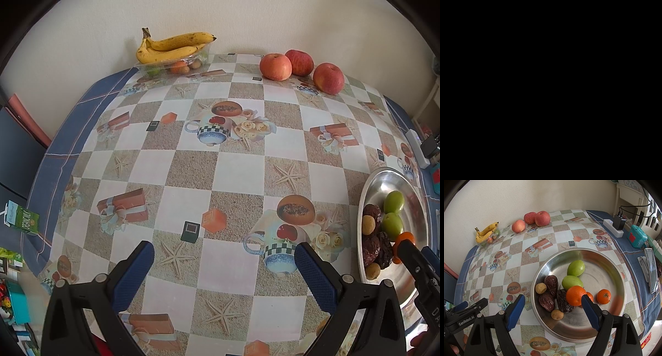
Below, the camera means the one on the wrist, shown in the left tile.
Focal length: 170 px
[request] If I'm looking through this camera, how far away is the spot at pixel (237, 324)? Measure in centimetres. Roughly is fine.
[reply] Around 15 centimeters
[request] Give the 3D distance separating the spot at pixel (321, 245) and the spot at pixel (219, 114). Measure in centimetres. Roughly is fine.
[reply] Around 25 centimeters
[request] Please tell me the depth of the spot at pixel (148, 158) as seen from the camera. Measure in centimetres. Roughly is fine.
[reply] Around 24 centimeters
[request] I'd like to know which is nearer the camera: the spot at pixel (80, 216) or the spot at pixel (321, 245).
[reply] The spot at pixel (321, 245)
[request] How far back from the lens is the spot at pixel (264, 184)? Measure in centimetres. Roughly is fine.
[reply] Around 21 centimeters
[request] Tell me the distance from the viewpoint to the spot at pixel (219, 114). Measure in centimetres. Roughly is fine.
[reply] Around 26 centimeters
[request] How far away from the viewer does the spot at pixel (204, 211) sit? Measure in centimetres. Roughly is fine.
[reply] Around 20 centimeters
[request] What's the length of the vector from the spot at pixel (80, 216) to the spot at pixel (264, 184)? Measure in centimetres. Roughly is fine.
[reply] Around 30 centimeters
